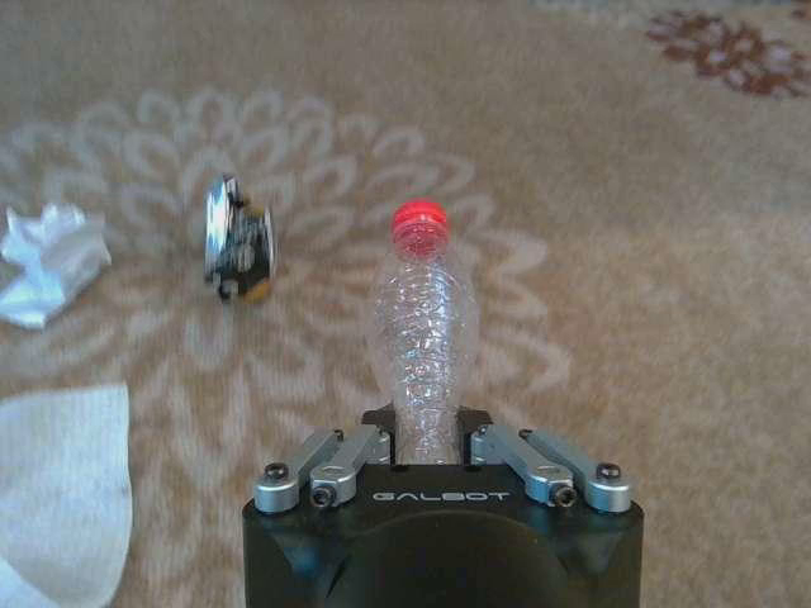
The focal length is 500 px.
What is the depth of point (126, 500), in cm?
22.6
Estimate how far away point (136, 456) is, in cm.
24.2
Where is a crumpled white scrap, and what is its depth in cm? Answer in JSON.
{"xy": [48, 260], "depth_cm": 27.4}
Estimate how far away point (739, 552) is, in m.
0.25
